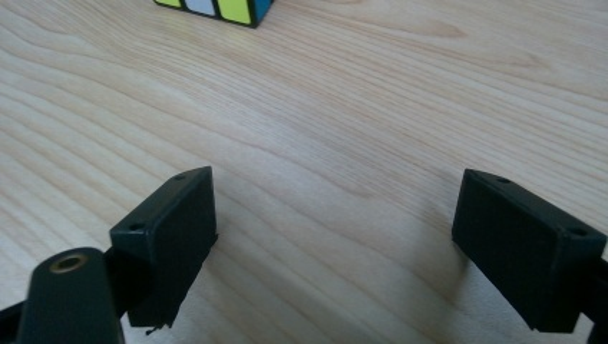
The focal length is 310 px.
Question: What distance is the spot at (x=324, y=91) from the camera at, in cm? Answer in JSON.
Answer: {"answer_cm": 12.8}

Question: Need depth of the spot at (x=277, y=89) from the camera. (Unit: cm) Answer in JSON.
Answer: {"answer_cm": 12.9}

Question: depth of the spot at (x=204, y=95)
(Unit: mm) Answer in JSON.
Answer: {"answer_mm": 128}

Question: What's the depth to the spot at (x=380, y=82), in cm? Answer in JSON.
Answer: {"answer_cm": 13.0}

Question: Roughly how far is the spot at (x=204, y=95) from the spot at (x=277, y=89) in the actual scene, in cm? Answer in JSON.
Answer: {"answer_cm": 3.0}

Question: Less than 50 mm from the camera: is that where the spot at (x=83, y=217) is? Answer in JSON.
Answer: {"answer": false}

